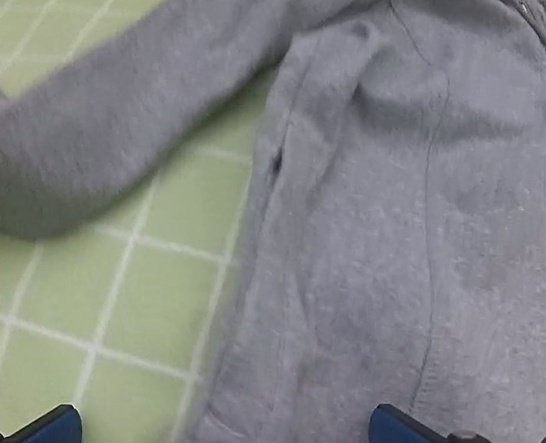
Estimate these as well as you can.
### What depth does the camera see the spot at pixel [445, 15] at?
Estimated at 24.5 centimeters.

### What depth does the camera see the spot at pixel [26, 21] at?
Estimated at 21.8 centimeters.

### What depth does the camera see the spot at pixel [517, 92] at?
Estimated at 22.9 centimeters.

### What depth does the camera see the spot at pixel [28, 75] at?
Estimated at 19.7 centimeters.

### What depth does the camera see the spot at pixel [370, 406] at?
Estimated at 14.2 centimeters.

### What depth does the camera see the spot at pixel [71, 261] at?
Estimated at 15.5 centimeters.

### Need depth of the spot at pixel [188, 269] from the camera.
It's roughly 16.0 centimeters from the lens.

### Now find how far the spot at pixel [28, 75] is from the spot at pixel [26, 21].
About 5.6 centimeters.

